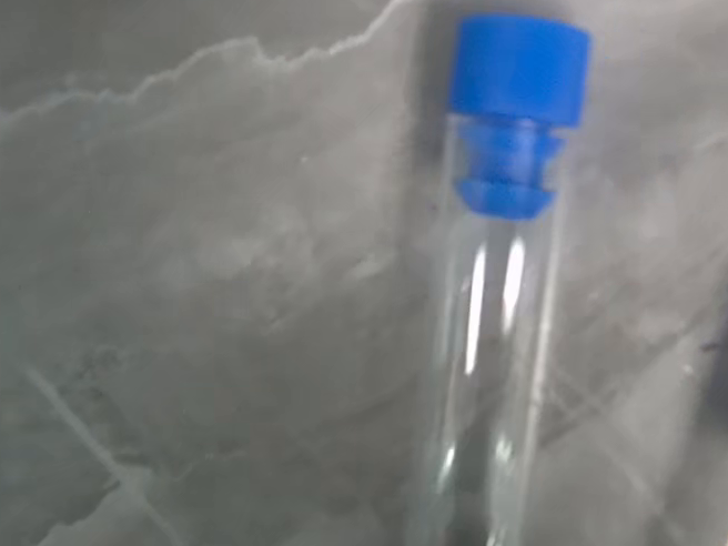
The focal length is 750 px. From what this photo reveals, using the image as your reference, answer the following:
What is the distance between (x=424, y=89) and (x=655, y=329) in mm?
39

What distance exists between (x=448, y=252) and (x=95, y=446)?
0.06 m

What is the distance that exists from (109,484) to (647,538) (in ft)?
0.24

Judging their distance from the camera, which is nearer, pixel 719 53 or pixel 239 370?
pixel 719 53

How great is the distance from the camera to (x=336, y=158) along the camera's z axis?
9.5 cm

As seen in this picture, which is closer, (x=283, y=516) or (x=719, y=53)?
(x=719, y=53)

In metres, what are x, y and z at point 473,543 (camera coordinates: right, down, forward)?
(0.014, 0.031, 0.095)

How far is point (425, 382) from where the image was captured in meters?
0.10

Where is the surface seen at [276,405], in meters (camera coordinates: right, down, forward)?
(-0.010, 0.016, 0.102)

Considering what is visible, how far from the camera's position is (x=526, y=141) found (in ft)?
0.28

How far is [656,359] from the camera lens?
85mm

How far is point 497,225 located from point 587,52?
0.02 meters

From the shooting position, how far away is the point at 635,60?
8.1cm

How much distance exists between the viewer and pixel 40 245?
0.11 meters

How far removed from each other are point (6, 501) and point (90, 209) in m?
0.04

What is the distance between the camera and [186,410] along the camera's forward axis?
4.21 inches

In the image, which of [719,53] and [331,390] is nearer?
[719,53]

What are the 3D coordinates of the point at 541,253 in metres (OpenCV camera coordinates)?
(0.022, -0.002, 0.087)

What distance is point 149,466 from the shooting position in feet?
0.36

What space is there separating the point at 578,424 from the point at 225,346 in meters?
0.05

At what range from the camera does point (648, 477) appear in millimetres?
87
